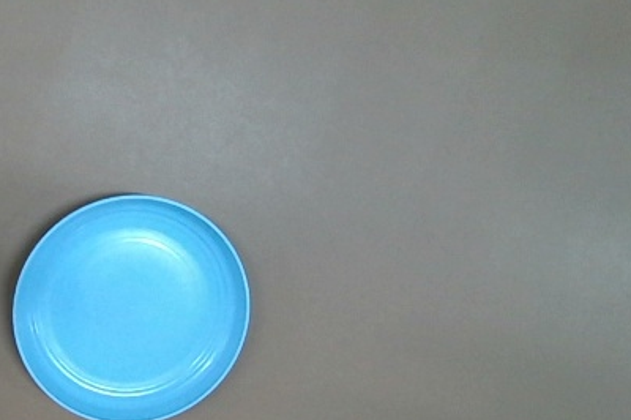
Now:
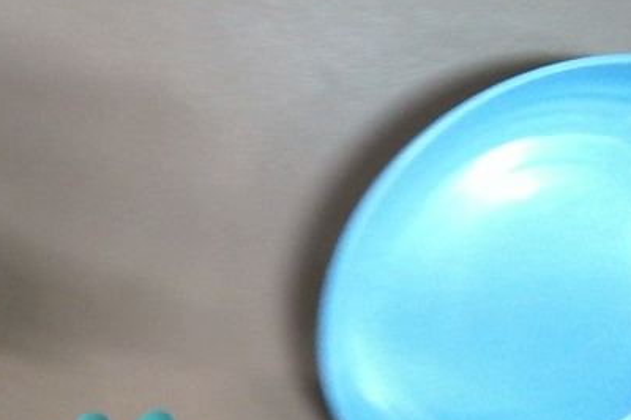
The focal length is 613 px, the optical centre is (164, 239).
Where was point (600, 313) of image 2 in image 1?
[159, 311]
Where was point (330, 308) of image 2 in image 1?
[14, 318]
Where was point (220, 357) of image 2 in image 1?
out of view
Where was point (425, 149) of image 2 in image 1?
[48, 241]
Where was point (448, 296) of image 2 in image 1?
[81, 308]
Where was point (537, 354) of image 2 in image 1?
[132, 334]
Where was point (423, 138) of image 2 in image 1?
[44, 236]
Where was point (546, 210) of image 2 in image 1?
[121, 263]
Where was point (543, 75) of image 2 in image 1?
[93, 206]
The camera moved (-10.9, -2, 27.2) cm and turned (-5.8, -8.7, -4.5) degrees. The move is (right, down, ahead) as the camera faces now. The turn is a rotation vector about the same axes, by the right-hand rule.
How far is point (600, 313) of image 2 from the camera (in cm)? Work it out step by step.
Same point in image 1: (159, 311)
Lens distortion: small
Corrected for the turn = (159, 311) rotated by (5.8, 8.7, 4.5) degrees = (249, 252)
Shift in x = 249 − 600 = -351 px
Pixels from centre = 249 − 164 = 85 px
Depth = (focal length × move right − pixels from centre × move ahead) ÷ shift = (613 × (-10.9) − 85 × 27.2) ÷ (-351) = (-6681.7 − 2312) ÷ (-351) = -8993.7 ÷ (-351) = 25.6 cm
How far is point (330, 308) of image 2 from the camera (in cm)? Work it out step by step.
Same point in image 1: (14, 318)
Lens distortion: small
Corrected for the turn = (14, 318) rotated by (5.8, 8.7, 4.5) degrees = (107, 246)
Shift in x = 107 − 330 = -223 px
Pixels from centre = 107 − 164 = -57 px
Depth = (focal length × move right − pixels from centre × move ahead) ÷ shift = (613 × (-10.9) − (-57) × 27.2) ÷ (-223) = (-6681.7 − (-1550.4)) ÷ (-223) = -5131.3 ÷ (-223) = 23.0 cm
